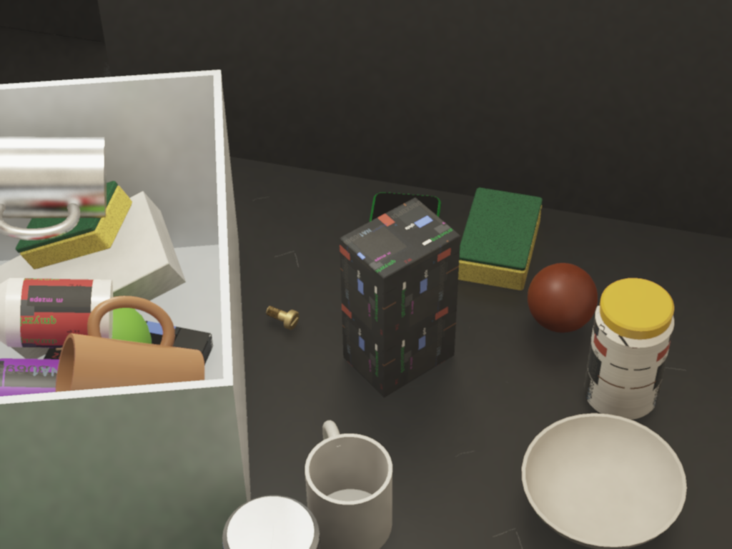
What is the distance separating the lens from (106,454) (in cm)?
107.2

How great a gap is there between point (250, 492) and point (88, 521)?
157 mm

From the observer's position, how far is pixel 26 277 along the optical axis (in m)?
1.328

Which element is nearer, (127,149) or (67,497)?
(67,497)

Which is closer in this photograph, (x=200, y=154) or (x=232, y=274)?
(x=232, y=274)

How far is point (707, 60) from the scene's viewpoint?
5.219ft

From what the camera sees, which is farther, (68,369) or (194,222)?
(194,222)

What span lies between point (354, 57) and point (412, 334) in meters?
0.553

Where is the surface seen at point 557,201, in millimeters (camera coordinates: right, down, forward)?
(246, -93, 1797)

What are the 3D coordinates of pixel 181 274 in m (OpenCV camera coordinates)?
(-0.173, 0.000, 1.313)

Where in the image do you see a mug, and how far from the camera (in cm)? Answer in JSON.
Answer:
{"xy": [349, 480], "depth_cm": 121.5}

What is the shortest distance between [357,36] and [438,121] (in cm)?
15.3

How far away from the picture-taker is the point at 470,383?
1312mm

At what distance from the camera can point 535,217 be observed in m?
1.420

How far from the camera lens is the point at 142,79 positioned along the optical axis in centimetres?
128.4

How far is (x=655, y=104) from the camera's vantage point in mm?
1651

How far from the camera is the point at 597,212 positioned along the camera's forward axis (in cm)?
179.3

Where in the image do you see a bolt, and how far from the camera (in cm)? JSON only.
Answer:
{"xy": [284, 317], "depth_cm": 135.6}

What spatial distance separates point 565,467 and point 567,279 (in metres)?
0.185
